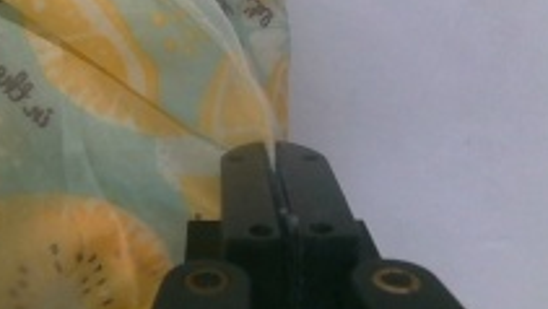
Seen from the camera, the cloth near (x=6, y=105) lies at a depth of 13 centimetres.
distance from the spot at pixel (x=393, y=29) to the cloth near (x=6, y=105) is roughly 14 centimetres
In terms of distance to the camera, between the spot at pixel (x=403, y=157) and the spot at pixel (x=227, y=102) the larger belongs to the spot at pixel (x=403, y=157).
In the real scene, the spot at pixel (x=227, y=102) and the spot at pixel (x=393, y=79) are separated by 9 centimetres, point to point.
